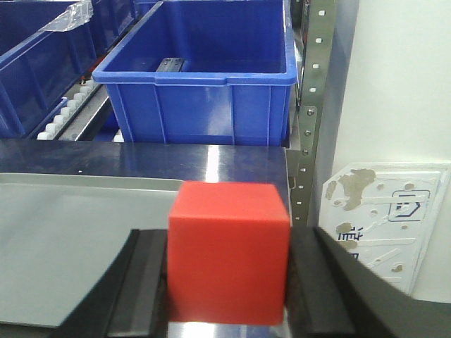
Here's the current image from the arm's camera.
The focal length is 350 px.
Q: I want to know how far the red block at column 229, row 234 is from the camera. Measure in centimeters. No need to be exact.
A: The depth is 9 centimeters.
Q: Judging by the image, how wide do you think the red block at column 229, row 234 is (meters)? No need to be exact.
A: Probably around 0.03 meters.
